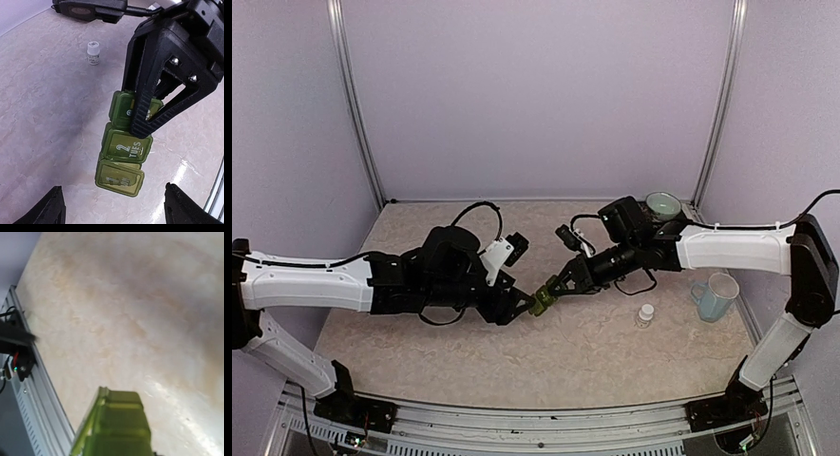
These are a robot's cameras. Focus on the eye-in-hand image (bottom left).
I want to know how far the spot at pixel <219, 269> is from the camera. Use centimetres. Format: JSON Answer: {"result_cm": 22.2}
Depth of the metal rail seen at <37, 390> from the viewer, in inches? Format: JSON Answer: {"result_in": 17.5}
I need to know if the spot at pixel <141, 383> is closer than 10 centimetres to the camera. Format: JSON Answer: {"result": false}
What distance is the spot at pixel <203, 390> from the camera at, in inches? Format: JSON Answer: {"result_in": 8.6}
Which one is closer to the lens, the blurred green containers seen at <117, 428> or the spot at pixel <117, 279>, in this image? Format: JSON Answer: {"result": "blurred green containers seen at <117, 428>"}
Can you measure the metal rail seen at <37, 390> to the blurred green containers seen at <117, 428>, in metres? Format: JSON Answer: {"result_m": 0.385}
